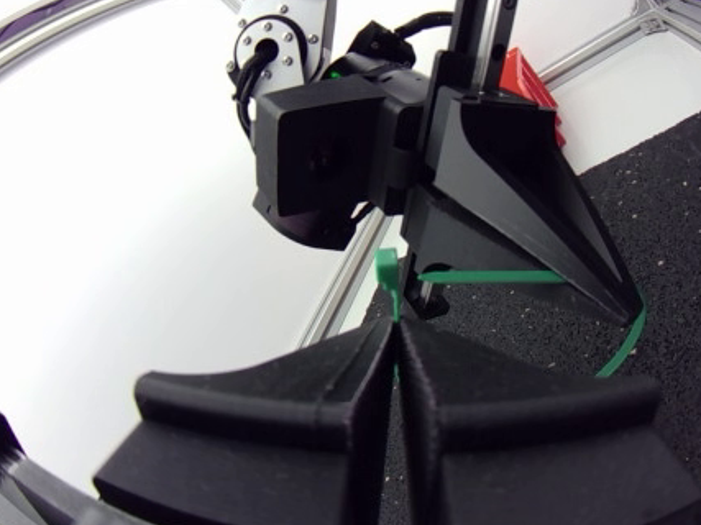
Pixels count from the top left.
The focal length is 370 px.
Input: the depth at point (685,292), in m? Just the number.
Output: 0.179
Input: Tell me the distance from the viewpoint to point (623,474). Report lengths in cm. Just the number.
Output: 2.8
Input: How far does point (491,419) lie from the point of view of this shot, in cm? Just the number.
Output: 3.7
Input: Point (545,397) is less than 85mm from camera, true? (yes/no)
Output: Yes
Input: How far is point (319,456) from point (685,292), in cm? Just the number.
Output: 27.0
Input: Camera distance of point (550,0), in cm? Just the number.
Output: 50.2
